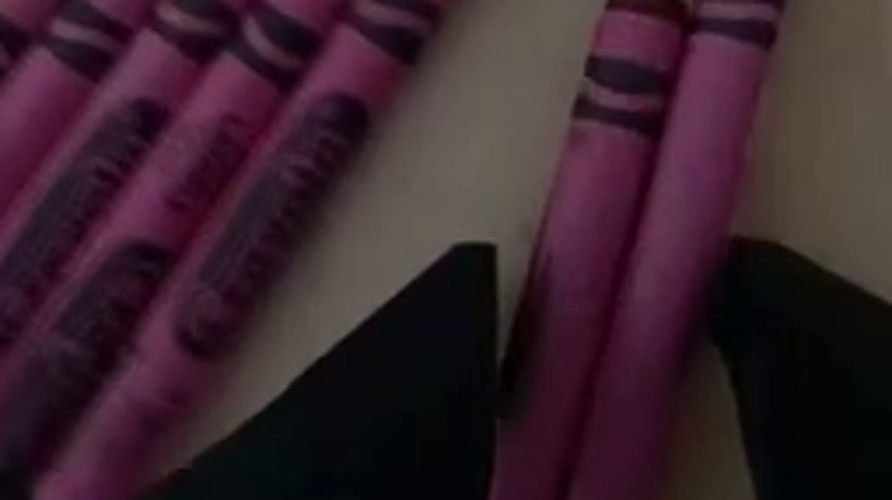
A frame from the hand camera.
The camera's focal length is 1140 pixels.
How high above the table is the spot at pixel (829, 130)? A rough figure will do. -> 0 mm
